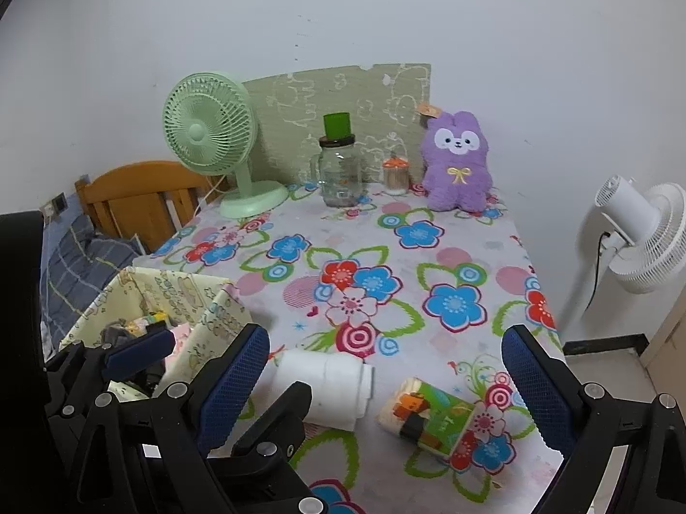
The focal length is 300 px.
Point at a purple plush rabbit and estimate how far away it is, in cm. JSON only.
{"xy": [455, 165], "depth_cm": 53.9}
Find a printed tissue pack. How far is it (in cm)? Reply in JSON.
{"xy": [431, 416], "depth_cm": 21.8}
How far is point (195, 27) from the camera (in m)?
0.508
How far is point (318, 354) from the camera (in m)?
0.272
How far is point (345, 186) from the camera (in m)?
0.570
